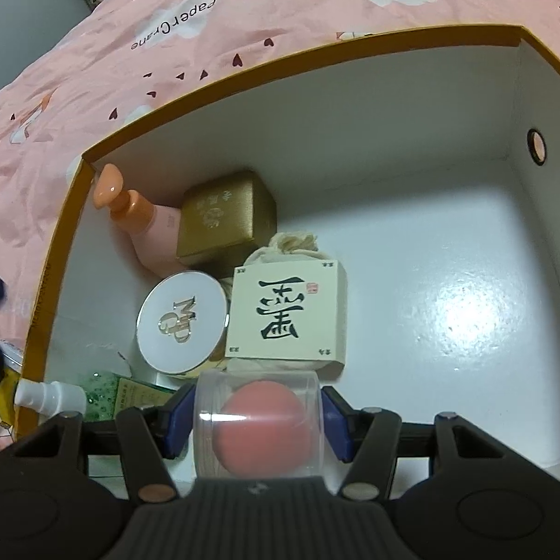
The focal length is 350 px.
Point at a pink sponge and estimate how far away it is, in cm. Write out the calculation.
Position in the image: (269, 442)
Edge pixels: (213, 429), (311, 429)
Size in the image = 311 − 213 = 98 px
True size ≈ 3.5 cm
Distance from the camera = focal length × true size ÷ size in the image = 350 × 3.5 ÷ 98 = 12.5 cm
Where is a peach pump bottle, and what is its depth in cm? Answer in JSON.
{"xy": [153, 227], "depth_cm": 22.5}
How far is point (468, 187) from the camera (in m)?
0.196
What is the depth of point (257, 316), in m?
0.201
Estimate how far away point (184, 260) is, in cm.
23.1
